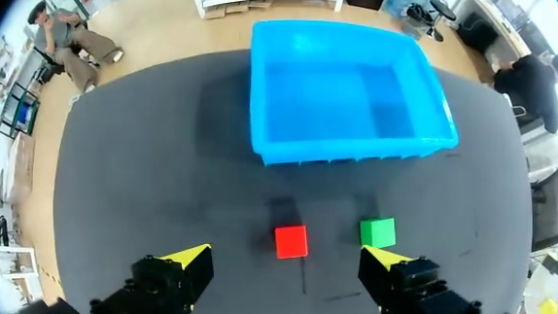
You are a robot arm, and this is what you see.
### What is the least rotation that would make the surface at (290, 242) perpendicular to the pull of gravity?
1°

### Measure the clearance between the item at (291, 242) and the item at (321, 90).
6 cm

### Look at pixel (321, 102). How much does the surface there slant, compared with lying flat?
2°

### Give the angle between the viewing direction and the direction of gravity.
17°

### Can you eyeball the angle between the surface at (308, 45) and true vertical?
3°

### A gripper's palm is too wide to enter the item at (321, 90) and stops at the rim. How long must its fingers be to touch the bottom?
7 cm

